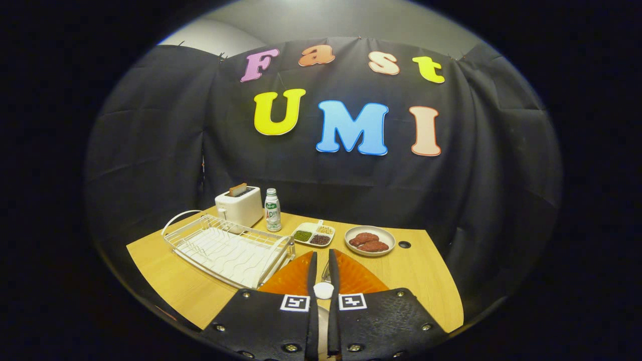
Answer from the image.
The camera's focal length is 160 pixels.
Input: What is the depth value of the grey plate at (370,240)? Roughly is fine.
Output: It's about 58 cm away.
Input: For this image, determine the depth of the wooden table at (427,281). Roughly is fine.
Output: Estimated at 34 cm.
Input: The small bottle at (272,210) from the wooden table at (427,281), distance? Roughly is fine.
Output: About 61 cm, straight-line.
